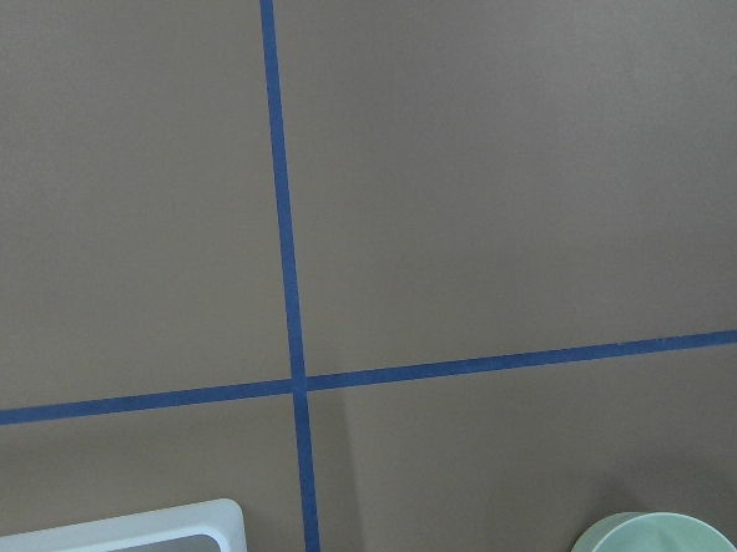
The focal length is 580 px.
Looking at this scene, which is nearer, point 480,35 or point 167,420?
point 167,420

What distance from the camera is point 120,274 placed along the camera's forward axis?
41.0cm

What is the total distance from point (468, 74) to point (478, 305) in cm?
18.1

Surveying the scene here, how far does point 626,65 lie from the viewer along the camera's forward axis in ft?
1.518

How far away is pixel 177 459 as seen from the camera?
395 millimetres

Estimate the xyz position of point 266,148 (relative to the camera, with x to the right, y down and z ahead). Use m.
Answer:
(-0.076, -0.095, 0.431)

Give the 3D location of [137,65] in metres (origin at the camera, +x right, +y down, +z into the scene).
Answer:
(-0.174, -0.159, 0.433)

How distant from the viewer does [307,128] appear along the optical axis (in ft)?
1.429

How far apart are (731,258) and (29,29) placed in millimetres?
561

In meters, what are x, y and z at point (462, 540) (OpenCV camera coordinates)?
(0.064, 0.183, 0.403)

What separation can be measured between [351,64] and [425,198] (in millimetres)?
120

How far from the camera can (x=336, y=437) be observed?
0.406 meters

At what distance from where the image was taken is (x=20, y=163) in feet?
1.364

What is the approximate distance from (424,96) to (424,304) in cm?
16.1

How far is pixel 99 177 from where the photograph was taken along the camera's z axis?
41.9 cm

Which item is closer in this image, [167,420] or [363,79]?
[167,420]

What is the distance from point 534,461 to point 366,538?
0.130m

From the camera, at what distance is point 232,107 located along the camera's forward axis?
1.422 feet

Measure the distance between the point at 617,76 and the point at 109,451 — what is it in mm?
471

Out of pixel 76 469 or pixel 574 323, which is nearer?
pixel 76 469

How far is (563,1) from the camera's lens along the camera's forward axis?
466 millimetres
